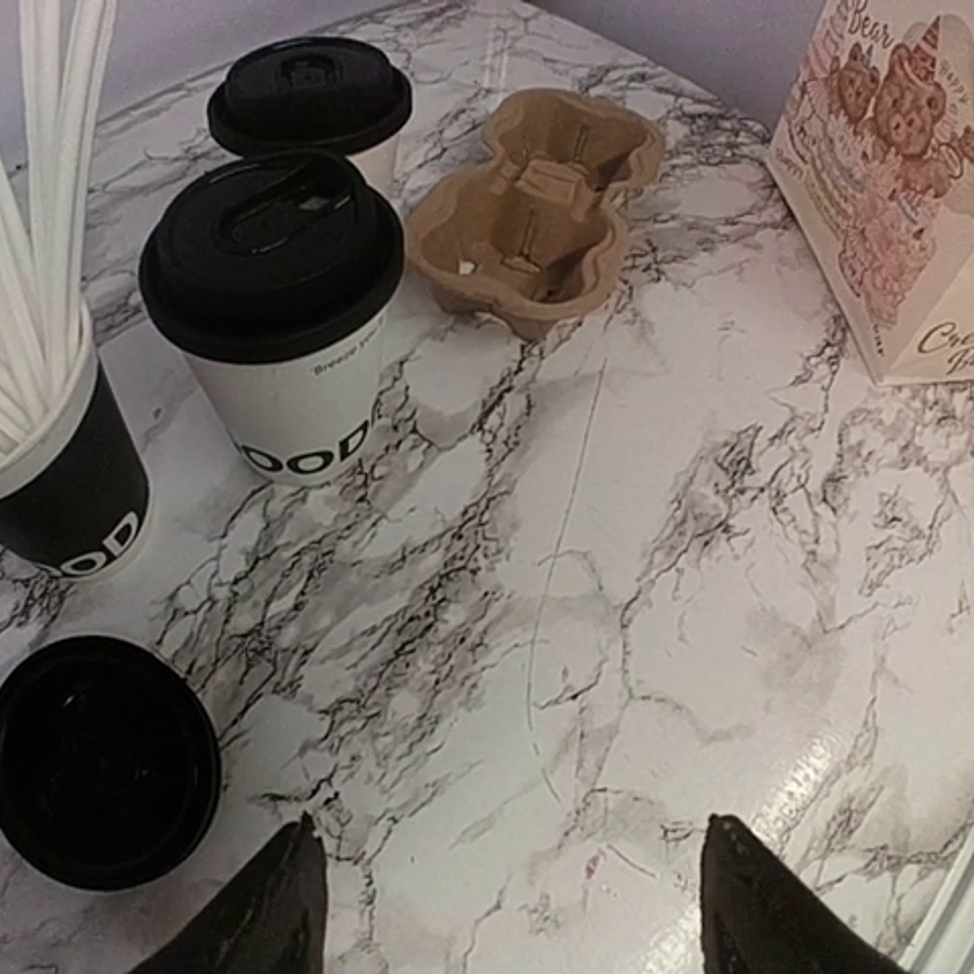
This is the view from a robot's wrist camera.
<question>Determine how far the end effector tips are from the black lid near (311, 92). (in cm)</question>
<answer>26.9 cm</answer>
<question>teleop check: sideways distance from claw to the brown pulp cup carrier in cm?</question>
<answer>Right: 0.5 cm</answer>
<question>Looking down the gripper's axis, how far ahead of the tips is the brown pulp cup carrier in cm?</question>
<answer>32.1 cm</answer>
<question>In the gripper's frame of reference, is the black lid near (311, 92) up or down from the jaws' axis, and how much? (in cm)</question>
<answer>Up: 13.8 cm</answer>
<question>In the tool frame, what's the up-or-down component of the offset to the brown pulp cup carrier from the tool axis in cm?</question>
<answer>Up: 6.9 cm</answer>
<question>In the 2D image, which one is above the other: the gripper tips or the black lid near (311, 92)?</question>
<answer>The black lid near (311, 92)</answer>
